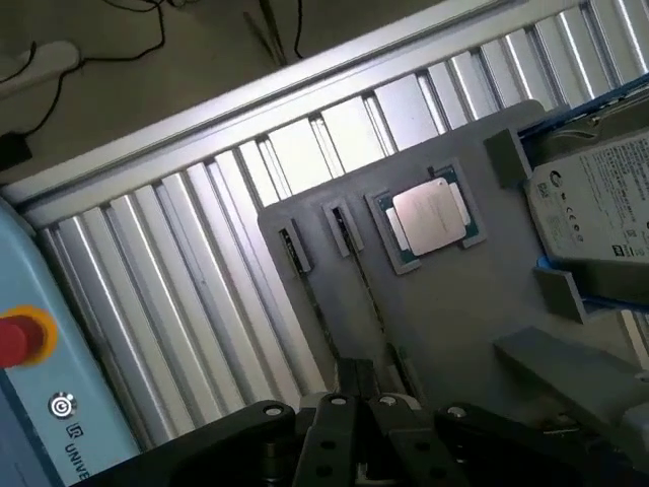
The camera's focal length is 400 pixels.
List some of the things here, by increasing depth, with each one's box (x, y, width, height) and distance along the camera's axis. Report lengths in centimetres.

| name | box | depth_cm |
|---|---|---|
| light blue control box | [0, 207, 140, 280] | 24.8 |
| gray plastic tray | [259, 101, 374, 318] | 27.1 |
| white power strip | [0, 41, 80, 58] | 109.4 |

